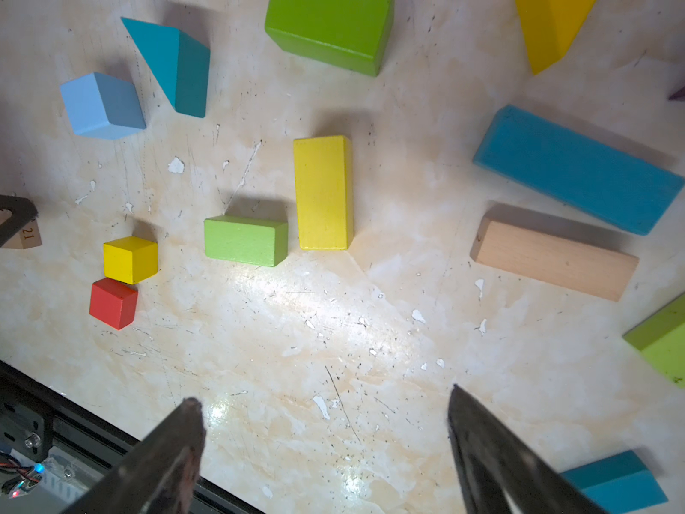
The spot at (665, 301) or the spot at (40, 420), farther from camera? Answer: spot at (40, 420)
i need the depth for the spot at (209, 150)
(Unit: millimeters) Number only. Answer: 197
Find the distance between the spot at (489, 367) and the spot at (626, 345). (Unit: millimeters) Number only. Answer: 77
